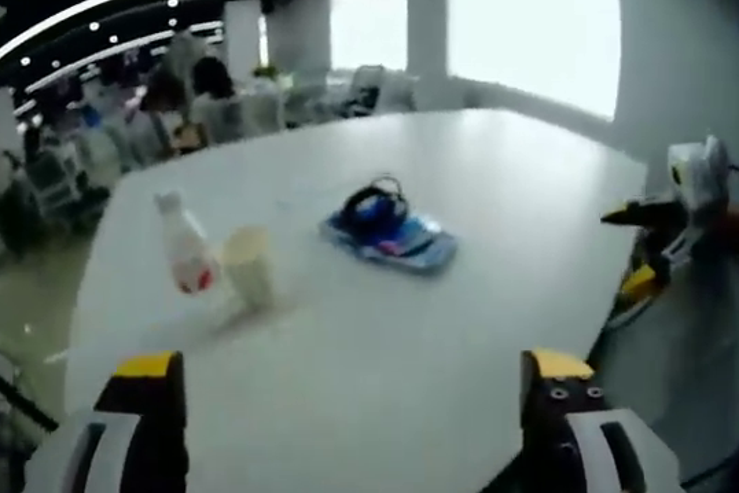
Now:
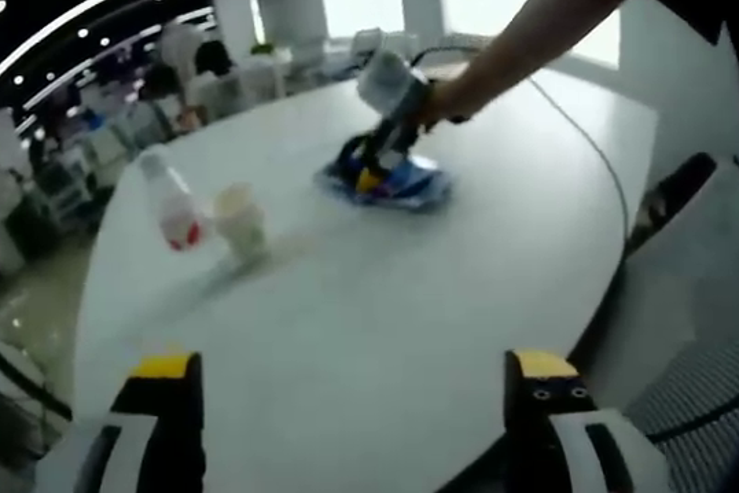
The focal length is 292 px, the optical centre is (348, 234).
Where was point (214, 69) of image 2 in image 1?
[218, 89]
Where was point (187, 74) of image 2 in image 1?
[188, 88]
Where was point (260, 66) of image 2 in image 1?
[262, 90]
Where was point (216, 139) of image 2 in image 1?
[220, 165]
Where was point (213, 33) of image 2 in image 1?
[219, 48]
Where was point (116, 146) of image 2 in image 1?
[110, 148]
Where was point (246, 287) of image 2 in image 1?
[252, 333]
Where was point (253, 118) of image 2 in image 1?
[258, 148]
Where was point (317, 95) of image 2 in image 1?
[321, 132]
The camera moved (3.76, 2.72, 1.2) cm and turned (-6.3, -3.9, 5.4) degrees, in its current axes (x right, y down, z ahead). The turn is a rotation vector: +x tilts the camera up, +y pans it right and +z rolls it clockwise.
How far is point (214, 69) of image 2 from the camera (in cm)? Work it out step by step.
Match in image 1: (218, 89)
Lens distortion: too large to triangulate
Depth ≈ 133.9 cm
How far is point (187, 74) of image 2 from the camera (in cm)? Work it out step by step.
Match in image 1: (188, 88)
Lens distortion: too large to triangulate
Depth ≈ 157.1 cm
